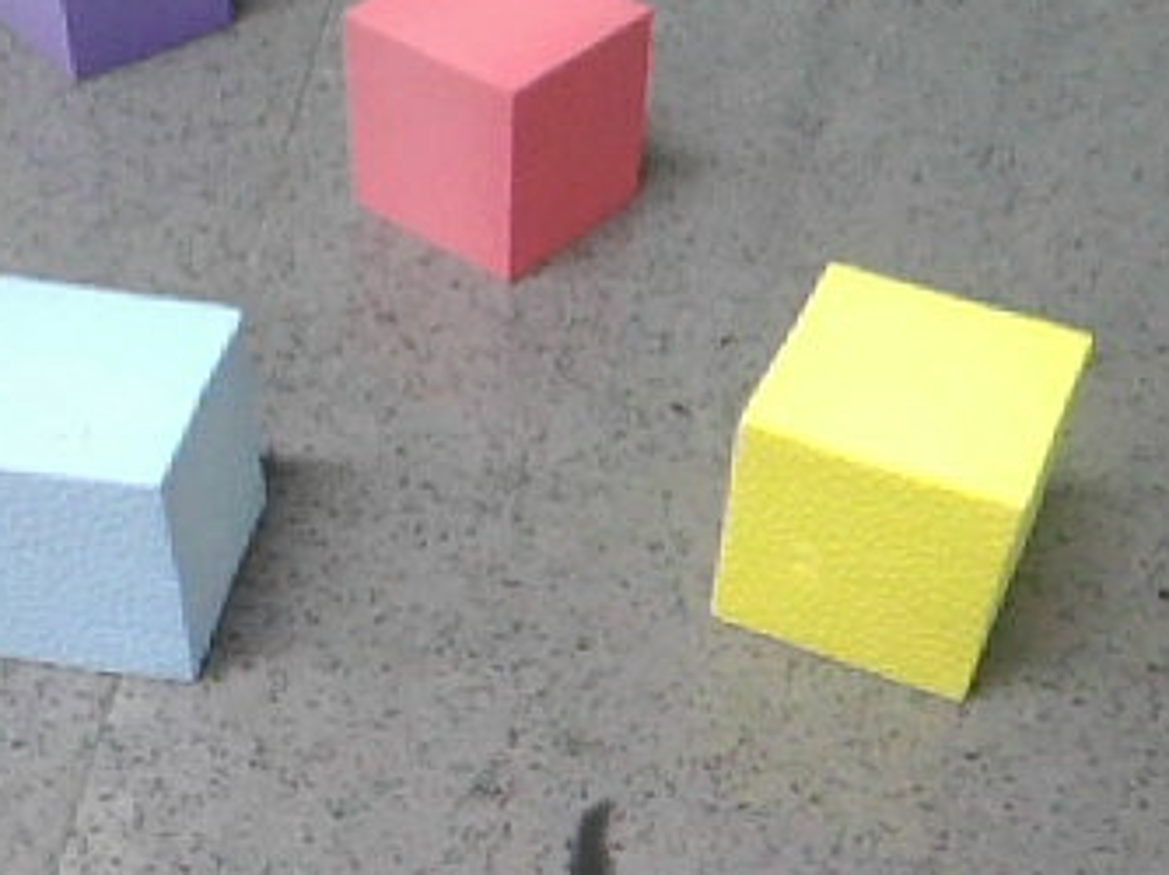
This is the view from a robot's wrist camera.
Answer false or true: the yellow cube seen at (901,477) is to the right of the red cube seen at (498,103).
True.

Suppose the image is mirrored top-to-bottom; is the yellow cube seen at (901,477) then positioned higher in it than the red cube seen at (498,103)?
Yes.

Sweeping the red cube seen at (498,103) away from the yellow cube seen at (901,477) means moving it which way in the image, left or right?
Left.

